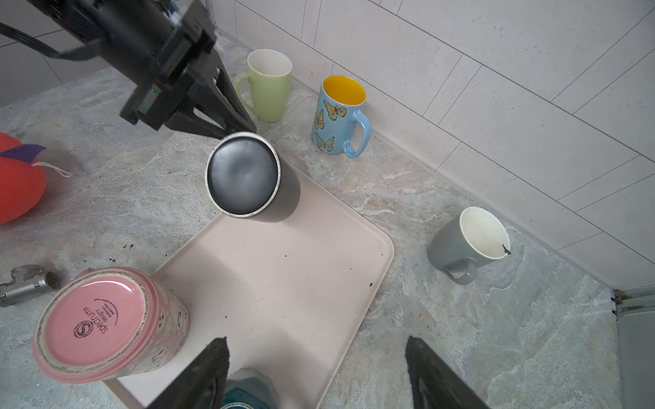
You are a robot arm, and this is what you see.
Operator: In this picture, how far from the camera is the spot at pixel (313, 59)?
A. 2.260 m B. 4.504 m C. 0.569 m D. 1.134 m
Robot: C.
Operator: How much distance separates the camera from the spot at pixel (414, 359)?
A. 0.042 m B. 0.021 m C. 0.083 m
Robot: C.
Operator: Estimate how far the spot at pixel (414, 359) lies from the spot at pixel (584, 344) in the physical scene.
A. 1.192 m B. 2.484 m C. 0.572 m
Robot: C.
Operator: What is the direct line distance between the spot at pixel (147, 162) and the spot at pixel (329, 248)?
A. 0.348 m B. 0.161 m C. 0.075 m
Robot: A.
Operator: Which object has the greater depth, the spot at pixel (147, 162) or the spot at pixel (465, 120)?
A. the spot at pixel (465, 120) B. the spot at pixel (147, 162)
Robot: A.
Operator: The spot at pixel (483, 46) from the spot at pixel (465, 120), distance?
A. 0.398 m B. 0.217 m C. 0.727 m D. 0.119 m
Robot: D.
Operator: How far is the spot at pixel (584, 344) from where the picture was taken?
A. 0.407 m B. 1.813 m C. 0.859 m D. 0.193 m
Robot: A.
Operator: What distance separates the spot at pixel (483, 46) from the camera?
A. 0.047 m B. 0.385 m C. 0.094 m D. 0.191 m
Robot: B.
